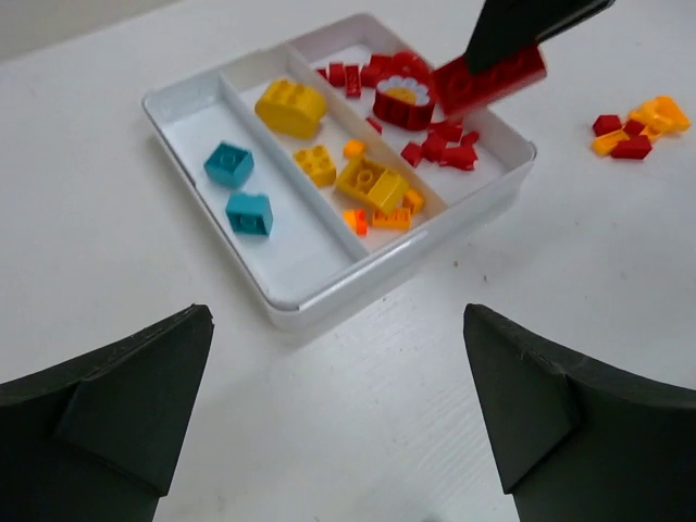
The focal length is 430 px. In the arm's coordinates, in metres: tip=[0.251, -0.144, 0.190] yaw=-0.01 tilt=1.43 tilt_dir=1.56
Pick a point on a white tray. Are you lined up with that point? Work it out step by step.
White tray: at (312, 265)
Going straight down, the gripper lands at: (344, 417)
Offset right in the image ≈ -0.025 m
Offset up in the image ≈ 0.117 m
Image right, in the arm's axes = (cos(yaw), sin(yaw)) = (cos(-0.01), sin(-0.01)) = (1.000, -0.010)
Image up, in the arm's axes = (-sin(yaw), cos(yaw)) = (0.010, 1.000)
Move = offset right × image right + offset up × image up = -0.025 × (1.000, -0.010) + 0.117 × (0.010, 1.000) = (-0.024, 0.117) m
Target = tip + move = (0.251, -0.144) + (-0.024, 0.117) = (0.227, -0.027) m
Distance to move = √((-0.024)² + 0.117²) = 0.119 m
Lined up (within 0.02 m)? 0.119 ≥ 0.02, so no
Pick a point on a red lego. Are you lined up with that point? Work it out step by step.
Red lego: at (462, 91)
Going straight down, the gripper lands at: (344, 417)
Offset right in the image ≈ 0.079 m
Offset up in the image ≈ 0.174 m
Image right, in the arm's axes = (cos(yaw), sin(yaw)) = (cos(-0.01), sin(-0.01)) = (1.000, -0.010)
Image up, in the arm's axes = (-sin(yaw), cos(yaw)) = (0.010, 1.000)
Move = offset right × image right + offset up × image up = 0.079 × (1.000, -0.010) + 0.174 × (0.010, 1.000) = (0.081, 0.173) m
Target = tip + move = (0.251, -0.144) + (0.081, 0.173) = (0.332, 0.029) m
Distance to move = √(0.081² + 0.173²) = 0.191 m
Lined up (within 0.02 m)? 0.191 ≥ 0.02, so no
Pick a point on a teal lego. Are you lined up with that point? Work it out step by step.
Teal lego: at (228, 165)
Going straight down, the gripper lands at: (344, 417)
Offset right in the image ≈ -0.100 m
Offset up in the image ≈ 0.205 m
Image right, in the arm's axes = (cos(yaw), sin(yaw)) = (cos(-0.01), sin(-0.01)) = (1.000, -0.010)
Image up, in the arm's axes = (-sin(yaw), cos(yaw)) = (0.010, 1.000)
Move = offset right × image right + offset up × image up = -0.100 × (1.000, -0.010) + 0.205 × (0.010, 1.000) = (-0.098, 0.206) m
Target = tip + move = (0.251, -0.144) + (-0.098, 0.206) = (0.153, 0.062) m
Distance to move = √((-0.098)² + 0.206²) = 0.228 m
Lined up (within 0.02 m)? 0.228 ≥ 0.02, so no
